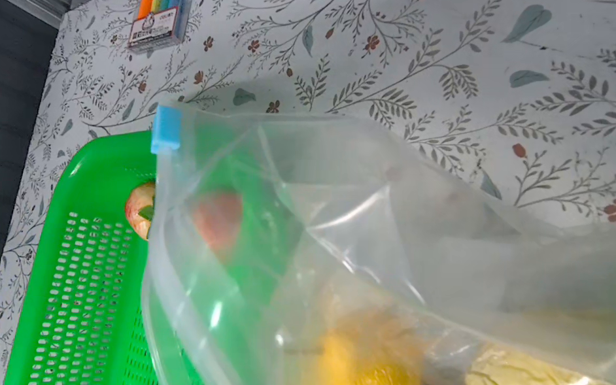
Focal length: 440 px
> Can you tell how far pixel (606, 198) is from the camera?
271 millimeters
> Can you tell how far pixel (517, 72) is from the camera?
314 millimeters
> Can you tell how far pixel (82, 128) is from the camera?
611 millimeters
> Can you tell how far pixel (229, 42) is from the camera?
484 millimeters
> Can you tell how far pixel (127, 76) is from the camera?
578 millimeters
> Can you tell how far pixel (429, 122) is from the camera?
338 millimeters
